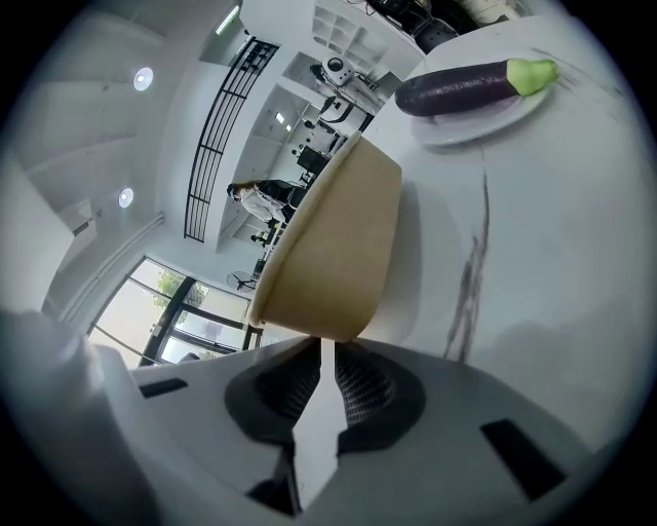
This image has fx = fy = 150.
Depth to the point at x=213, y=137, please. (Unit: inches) approx. 105.5 inches
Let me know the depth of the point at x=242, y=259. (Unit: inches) approx. 195.0 inches
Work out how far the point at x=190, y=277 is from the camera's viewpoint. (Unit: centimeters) approx. 359.1 centimeters
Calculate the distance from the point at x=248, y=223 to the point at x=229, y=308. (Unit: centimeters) approx. 395.3 centimeters
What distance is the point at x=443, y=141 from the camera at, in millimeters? approx. 95 millimeters
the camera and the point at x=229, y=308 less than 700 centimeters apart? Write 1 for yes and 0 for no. 1
